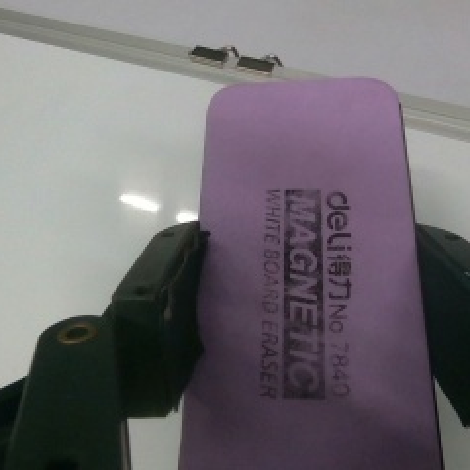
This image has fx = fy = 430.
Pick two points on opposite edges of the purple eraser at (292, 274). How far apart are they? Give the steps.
Physical size ≈ 4.4 cm
Edges: (202, 274), (418, 274)
Apparent size = 418 − 202 = 216 px
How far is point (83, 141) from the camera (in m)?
0.20
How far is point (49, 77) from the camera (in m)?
0.22
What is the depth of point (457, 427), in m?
0.13
